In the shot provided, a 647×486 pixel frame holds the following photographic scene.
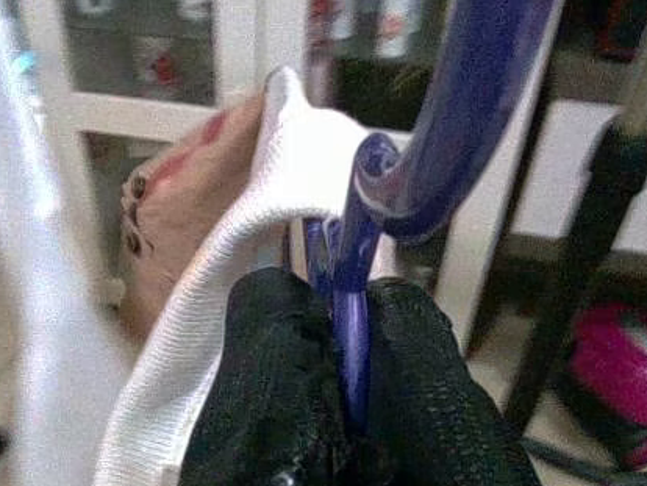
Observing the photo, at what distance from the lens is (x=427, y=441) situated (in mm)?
62

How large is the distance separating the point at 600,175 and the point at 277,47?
1.828 feet

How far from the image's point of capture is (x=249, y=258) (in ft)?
0.361

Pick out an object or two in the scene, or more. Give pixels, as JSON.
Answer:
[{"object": "blue hanger", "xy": [471, 75]}]

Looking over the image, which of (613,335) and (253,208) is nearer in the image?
(253,208)

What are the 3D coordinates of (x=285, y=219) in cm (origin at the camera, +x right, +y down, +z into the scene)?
(-0.7, -0.4, 10.7)

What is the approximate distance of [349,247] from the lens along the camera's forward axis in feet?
0.257

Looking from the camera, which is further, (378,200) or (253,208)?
(253,208)

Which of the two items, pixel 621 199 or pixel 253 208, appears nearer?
pixel 253 208

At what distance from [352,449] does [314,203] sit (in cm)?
5.0

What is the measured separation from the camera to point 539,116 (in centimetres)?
81.3

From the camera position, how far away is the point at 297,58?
810mm

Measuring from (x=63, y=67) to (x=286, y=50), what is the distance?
338mm

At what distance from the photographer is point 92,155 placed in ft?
3.227

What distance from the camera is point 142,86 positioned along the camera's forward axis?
36.49 inches

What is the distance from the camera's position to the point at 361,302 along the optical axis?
0.081 meters

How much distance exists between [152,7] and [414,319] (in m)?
0.935

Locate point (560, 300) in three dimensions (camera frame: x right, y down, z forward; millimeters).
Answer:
(136, 33, 374)
